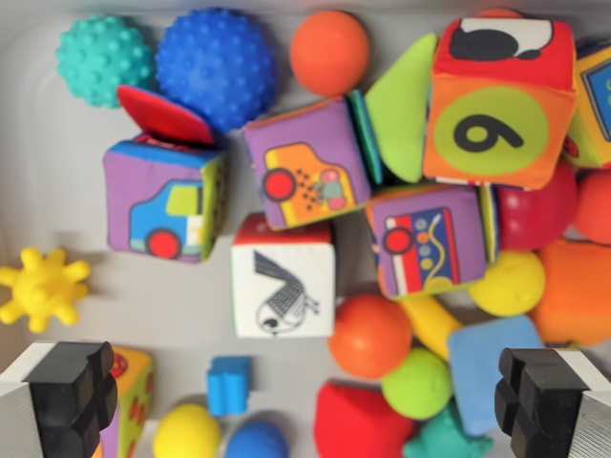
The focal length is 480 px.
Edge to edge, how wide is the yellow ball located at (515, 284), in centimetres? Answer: 5.9 cm
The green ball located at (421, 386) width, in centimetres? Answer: 6.0 cm
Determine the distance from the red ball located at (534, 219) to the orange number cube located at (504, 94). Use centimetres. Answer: 12.2 cm
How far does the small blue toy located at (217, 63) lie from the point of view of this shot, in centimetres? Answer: 32.2 cm
